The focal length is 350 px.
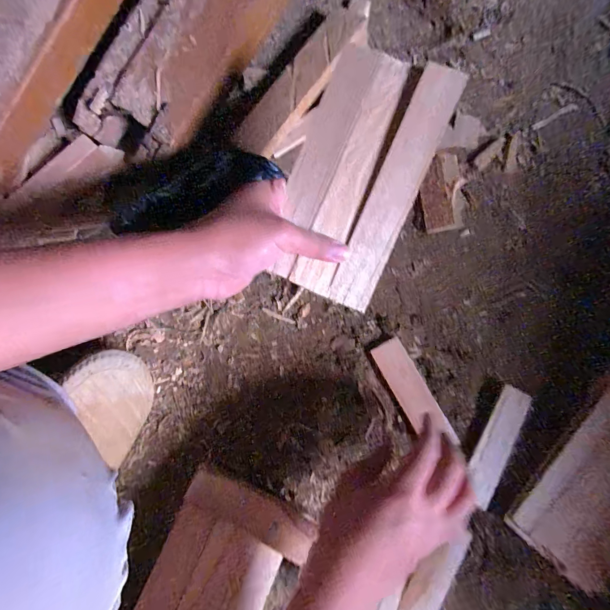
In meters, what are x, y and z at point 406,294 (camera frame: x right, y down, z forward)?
(0.127, -0.013, 0.436)

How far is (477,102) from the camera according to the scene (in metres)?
0.482

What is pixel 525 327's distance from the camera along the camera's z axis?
428mm

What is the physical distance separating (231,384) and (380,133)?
304mm

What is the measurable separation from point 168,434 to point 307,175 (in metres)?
0.318

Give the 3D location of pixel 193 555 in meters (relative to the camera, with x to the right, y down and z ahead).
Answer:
(-0.112, 0.252, 0.351)

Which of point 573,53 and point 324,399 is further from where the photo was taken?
point 573,53

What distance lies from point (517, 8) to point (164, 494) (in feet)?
2.594

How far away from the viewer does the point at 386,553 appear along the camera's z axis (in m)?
0.271

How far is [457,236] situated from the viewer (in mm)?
445

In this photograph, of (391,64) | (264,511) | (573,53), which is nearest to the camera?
(391,64)

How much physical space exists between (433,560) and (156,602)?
0.912 ft

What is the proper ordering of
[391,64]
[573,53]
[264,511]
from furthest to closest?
[573,53], [264,511], [391,64]

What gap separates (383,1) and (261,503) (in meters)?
0.683

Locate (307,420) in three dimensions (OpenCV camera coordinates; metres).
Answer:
(0.003, 0.134, 0.404)

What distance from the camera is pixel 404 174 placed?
1.004 ft

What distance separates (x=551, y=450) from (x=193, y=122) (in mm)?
548

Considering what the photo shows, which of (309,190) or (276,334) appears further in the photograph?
(276,334)

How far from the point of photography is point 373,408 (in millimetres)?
404

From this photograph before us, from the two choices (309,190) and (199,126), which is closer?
(309,190)

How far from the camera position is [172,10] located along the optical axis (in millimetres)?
404

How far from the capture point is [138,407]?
1.187ft

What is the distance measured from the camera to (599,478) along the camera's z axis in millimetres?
373
